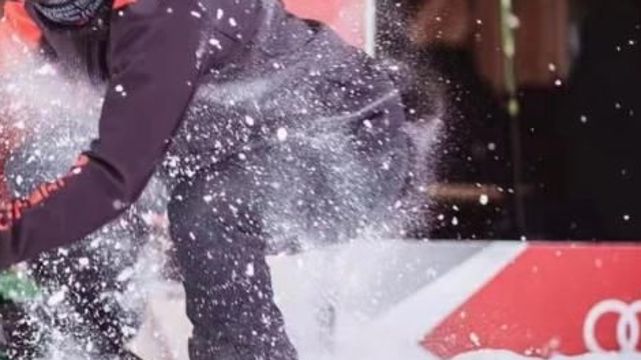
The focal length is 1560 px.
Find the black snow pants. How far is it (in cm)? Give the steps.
Position in the image: (239, 255)
Endpoints: (108, 348), (400, 122)
Apparent size = √((400 − 108)² + (348 − 122)²) = 369 px
Actual size ≈ 60.9 cm
Distance = focal length × actual size ÷ apparent size = 1560 × 60.9 ÷ 369 = 257.5 cm
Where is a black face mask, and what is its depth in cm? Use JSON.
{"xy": [79, 4], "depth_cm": 242.0}
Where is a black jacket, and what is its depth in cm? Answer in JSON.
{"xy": [158, 93], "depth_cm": 231.1}
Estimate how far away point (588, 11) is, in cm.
301.8
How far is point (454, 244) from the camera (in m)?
2.878
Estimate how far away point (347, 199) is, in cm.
267.7
